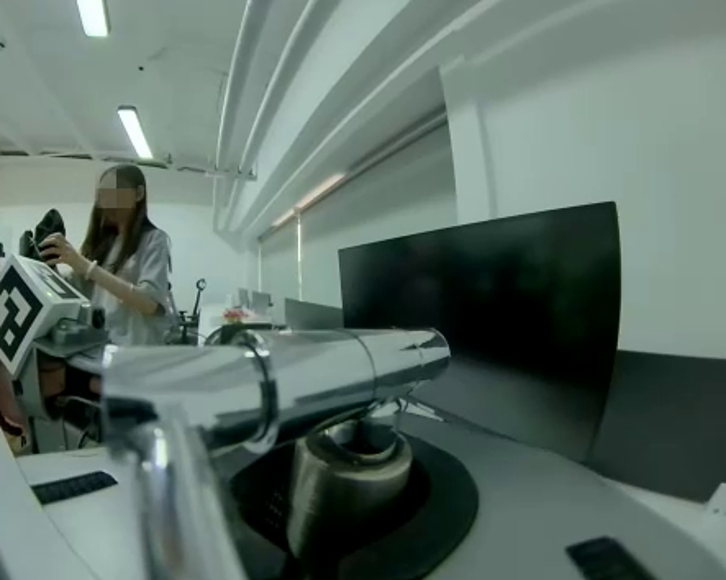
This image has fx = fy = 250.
Query: Which is closest to the camera between the surface at (464,392) and the surface at (241,271)?
Result: the surface at (464,392)
Query: Which is closest to the camera between the surface at (376,285) and the surface at (344,77)?
Result: the surface at (376,285)
Query: Which is closest to the camera between the surface at (561,208) and the surface at (295,235)?
Result: the surface at (561,208)
